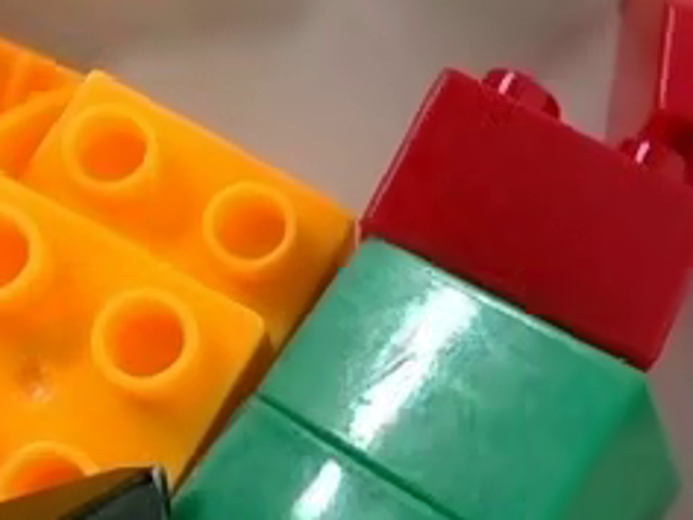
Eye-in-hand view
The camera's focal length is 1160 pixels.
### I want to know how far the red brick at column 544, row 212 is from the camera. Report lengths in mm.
~104 mm.

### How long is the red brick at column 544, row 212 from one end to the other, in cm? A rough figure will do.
~3 cm.

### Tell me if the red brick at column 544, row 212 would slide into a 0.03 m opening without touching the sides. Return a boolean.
True

